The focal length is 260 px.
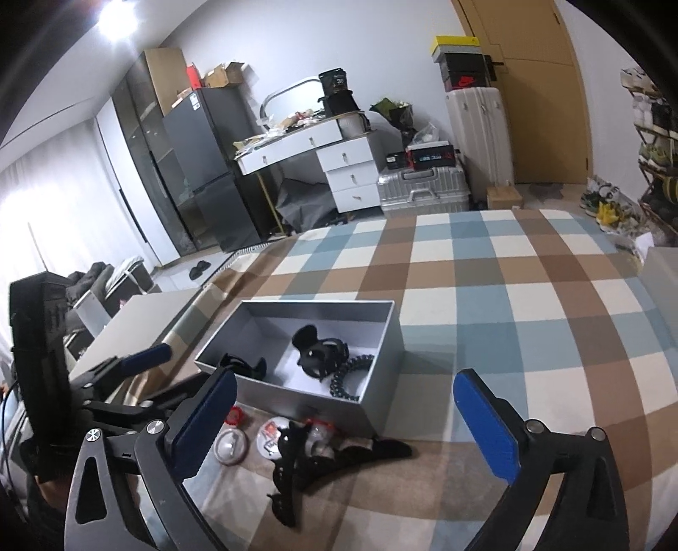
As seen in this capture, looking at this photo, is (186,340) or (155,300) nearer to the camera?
(186,340)

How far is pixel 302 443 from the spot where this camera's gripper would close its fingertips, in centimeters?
10.6

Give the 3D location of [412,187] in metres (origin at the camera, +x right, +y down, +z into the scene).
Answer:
(0.336, -0.548, 1.227)

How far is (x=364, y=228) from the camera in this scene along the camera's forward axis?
51.3 centimetres

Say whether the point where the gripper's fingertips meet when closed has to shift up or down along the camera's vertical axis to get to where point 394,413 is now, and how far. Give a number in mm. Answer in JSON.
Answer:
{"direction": "down", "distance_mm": 62}

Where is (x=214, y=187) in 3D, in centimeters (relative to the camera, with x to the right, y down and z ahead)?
(-105.1, -84.3, 175.7)

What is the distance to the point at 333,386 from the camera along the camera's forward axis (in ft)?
0.72

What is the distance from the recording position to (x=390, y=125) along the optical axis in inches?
61.55

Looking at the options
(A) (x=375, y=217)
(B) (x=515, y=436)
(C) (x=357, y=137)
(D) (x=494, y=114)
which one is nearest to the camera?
(B) (x=515, y=436)

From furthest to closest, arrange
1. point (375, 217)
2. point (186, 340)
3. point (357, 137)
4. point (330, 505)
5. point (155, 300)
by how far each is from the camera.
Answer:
point (375, 217) → point (357, 137) → point (155, 300) → point (186, 340) → point (330, 505)

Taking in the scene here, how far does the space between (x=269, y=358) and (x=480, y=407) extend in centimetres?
25.3

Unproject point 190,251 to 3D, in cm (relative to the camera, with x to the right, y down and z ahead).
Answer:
(-169.5, -46.1, 245.4)

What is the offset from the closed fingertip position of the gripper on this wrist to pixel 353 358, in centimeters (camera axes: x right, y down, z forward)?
(0.5, 2.3, 11.0)

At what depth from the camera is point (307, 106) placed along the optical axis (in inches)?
61.59

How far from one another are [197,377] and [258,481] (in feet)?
0.39

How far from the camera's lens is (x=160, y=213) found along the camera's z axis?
2.17 metres

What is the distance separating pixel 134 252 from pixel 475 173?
3530mm

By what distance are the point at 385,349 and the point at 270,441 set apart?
0.433 ft

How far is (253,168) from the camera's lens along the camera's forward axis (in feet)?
5.33

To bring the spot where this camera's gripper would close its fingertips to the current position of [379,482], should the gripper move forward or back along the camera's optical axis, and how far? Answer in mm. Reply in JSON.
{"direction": "forward", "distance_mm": 24}

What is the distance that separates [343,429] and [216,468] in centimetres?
13.6

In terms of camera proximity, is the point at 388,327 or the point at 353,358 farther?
the point at 353,358

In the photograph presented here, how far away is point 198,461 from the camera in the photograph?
64 millimetres

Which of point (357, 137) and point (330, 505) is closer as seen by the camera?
point (330, 505)

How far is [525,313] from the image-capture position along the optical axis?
229 mm

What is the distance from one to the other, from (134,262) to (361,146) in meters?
1.65

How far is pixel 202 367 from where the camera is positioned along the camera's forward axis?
0.22 metres
